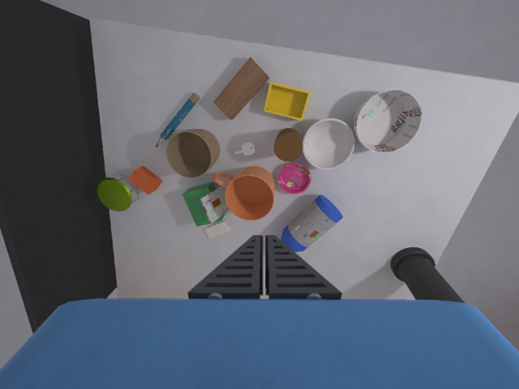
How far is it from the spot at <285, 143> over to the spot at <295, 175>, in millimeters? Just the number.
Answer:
111
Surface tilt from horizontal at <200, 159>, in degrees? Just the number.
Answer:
0
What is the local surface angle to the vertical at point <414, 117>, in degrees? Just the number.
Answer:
6
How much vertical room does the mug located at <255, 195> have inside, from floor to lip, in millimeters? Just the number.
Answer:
78
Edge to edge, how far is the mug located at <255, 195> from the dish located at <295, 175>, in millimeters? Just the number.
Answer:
10
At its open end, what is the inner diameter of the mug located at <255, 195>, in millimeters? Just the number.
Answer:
94
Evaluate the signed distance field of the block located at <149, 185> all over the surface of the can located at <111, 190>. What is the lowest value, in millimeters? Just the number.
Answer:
19
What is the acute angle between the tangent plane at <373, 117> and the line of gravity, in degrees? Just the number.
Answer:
90
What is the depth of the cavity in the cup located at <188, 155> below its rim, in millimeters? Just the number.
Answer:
71
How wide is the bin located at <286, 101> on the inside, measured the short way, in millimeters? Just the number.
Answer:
45
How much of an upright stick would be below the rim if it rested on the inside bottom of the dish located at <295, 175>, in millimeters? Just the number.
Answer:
11
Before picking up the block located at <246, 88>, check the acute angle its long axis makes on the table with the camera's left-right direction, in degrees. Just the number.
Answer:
46
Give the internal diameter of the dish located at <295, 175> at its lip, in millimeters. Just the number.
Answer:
62
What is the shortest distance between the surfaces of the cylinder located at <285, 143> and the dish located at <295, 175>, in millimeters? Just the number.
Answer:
19
